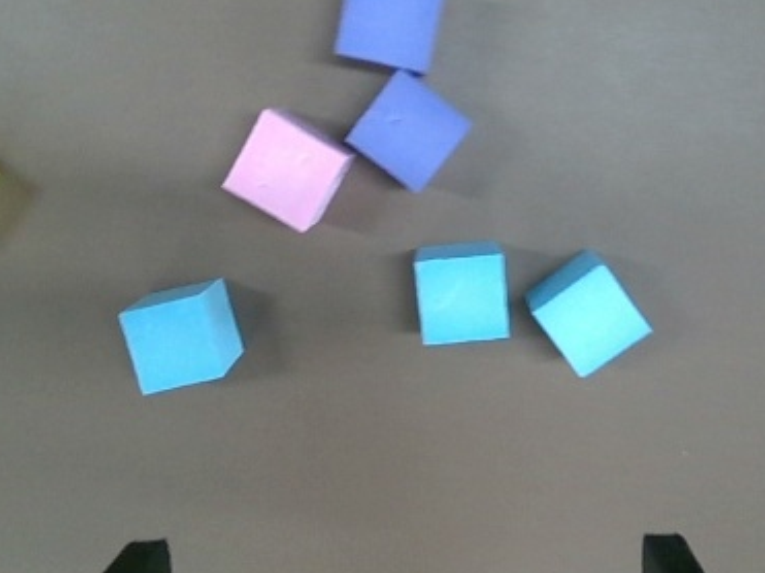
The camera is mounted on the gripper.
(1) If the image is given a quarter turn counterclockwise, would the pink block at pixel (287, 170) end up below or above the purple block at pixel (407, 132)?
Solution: Below.
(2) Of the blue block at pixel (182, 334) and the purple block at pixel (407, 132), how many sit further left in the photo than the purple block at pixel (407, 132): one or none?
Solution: One.
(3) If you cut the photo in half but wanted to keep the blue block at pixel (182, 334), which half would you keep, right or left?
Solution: Left.
